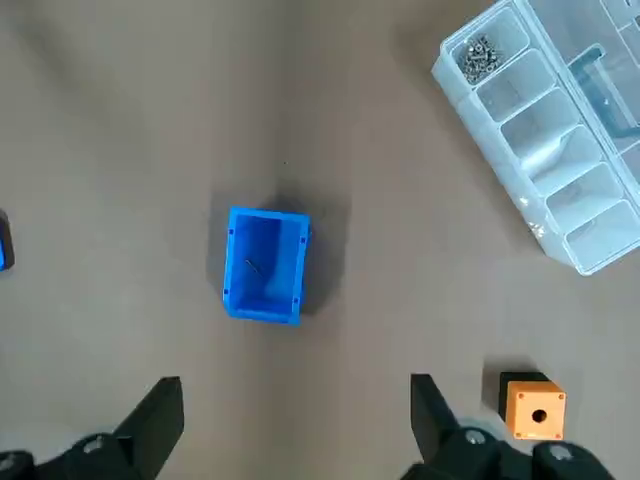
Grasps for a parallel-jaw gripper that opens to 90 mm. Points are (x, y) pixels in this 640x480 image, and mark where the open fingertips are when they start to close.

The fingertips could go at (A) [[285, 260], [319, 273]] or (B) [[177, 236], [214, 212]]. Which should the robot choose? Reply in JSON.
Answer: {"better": "A", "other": "misses"}

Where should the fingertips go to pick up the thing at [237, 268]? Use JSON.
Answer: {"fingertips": [[292, 260], [311, 273]]}

